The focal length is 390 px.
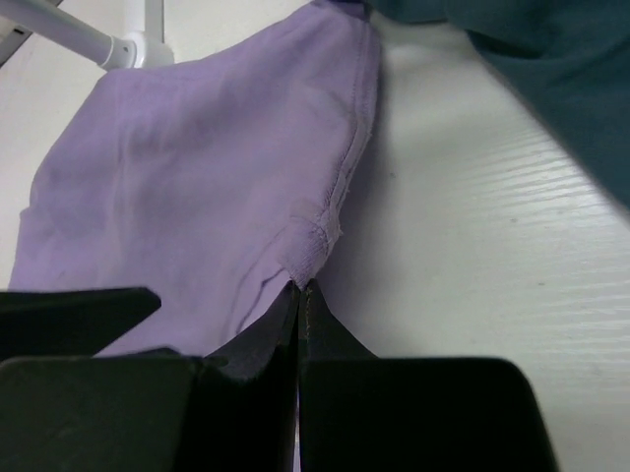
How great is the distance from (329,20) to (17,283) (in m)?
0.397

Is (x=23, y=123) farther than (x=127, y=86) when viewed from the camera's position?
Yes

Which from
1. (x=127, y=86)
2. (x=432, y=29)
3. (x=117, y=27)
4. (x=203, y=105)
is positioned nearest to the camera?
(x=432, y=29)

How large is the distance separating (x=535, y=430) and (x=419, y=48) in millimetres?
212

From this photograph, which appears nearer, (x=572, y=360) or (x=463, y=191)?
(x=572, y=360)

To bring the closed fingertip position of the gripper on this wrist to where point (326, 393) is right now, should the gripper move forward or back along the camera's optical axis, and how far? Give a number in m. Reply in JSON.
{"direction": "back", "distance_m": 0.117}

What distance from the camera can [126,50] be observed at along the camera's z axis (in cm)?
31.4

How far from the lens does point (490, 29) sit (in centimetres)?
16.3

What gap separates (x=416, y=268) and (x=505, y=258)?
0.133 feet

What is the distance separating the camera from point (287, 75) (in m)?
0.222

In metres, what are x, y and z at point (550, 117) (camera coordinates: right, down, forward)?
(0.095, -0.050, 0.157)

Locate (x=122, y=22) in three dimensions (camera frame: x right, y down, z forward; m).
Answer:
(-0.205, -0.229, 0.406)

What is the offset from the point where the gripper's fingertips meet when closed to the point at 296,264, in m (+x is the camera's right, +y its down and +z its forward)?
(-0.003, -0.009, 0.009)

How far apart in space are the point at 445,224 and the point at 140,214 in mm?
225

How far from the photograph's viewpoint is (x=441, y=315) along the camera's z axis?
18.1 cm

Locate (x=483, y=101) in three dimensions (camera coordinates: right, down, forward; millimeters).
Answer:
(79, -65, 182)

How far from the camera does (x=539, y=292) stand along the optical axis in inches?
6.27

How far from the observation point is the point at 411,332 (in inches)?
7.42

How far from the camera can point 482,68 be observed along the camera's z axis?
0.184m

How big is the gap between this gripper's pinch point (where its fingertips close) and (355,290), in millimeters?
66

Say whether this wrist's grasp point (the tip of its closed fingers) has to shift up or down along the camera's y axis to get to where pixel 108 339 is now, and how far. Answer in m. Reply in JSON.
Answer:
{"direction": "down", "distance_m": 0.027}

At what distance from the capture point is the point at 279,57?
22.2 centimetres

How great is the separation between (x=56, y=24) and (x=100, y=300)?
231 mm

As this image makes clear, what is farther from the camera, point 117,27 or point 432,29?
point 117,27

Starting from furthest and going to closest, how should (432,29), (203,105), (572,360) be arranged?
(203,105), (432,29), (572,360)

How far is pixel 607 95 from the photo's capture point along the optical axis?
14.1 cm

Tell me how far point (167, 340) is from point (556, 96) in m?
0.271
